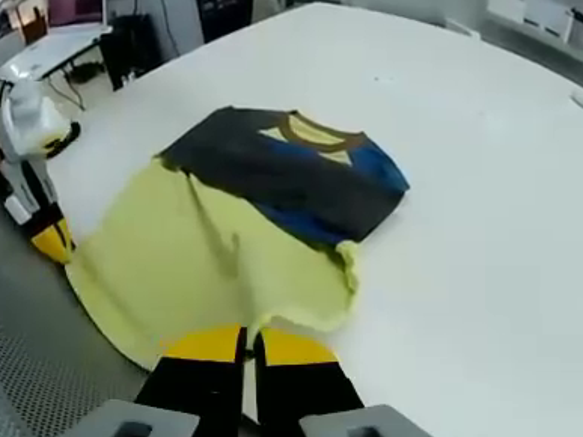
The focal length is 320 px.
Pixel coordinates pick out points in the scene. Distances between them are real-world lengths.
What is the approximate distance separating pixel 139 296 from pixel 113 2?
120.79 inches

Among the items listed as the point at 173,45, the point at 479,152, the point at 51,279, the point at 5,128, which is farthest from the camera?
the point at 173,45

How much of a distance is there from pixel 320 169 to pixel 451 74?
0.500m

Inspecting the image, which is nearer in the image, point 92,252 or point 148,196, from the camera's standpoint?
point 92,252

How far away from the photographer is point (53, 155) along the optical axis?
1.478 feet

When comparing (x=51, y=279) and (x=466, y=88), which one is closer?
(x=51, y=279)

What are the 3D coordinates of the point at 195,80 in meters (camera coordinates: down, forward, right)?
(-0.290, 0.602, -0.198)

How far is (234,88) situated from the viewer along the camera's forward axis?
0.573 m

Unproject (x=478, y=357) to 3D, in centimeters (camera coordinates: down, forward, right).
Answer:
(13.8, 24.9, 18.5)

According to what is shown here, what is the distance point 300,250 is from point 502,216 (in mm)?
275

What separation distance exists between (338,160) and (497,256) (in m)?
0.242

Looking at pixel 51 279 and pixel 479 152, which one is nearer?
pixel 51 279

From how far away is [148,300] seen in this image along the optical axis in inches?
11.45

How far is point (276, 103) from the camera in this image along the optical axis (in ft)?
1.734

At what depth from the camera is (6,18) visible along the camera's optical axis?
221.7 cm

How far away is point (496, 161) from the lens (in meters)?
0.425

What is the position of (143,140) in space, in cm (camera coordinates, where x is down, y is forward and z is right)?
(-12.4, 46.8, -23.9)

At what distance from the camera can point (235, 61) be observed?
662mm

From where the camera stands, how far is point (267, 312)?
0.895 ft

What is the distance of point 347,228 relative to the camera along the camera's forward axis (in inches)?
12.85

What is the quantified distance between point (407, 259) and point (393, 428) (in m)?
0.287

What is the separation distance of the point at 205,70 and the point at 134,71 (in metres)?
2.189

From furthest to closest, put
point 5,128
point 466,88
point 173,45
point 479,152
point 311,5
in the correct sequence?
point 173,45 → point 311,5 → point 466,88 → point 479,152 → point 5,128
